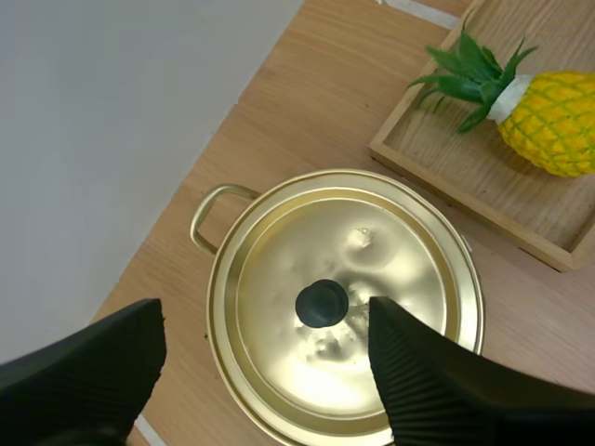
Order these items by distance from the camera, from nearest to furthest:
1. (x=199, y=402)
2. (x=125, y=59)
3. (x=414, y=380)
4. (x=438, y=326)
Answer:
(x=414, y=380) → (x=438, y=326) → (x=125, y=59) → (x=199, y=402)

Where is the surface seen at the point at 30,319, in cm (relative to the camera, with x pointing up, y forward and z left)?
(-8.4, 31.0, 23.7)

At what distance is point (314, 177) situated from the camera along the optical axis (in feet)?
0.775

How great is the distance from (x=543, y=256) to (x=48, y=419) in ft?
0.889

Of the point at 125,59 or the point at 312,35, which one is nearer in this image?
the point at 125,59

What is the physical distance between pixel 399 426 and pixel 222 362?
17.2cm

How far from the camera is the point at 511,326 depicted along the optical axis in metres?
0.250

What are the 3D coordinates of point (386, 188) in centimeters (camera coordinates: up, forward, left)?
(2.1, 22.2, -5.0)

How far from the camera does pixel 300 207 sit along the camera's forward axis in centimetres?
24.1

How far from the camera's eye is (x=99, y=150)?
0.271m

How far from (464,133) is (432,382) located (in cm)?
24.6

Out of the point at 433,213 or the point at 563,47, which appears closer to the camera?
the point at 433,213

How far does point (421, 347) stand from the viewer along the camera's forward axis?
79mm

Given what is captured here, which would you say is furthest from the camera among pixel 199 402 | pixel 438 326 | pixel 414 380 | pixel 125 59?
pixel 199 402

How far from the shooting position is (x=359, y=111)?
1.024ft

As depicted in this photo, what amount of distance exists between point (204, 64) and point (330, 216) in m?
0.178

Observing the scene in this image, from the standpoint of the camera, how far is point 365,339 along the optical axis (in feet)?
0.687

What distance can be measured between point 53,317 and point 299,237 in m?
0.258

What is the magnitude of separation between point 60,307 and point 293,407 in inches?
9.66

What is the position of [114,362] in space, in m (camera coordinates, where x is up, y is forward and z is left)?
(-0.034, 0.087, 0.046)

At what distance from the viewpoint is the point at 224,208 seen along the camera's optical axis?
341 millimetres

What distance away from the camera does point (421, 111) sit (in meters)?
0.285

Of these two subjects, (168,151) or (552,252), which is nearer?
(552,252)
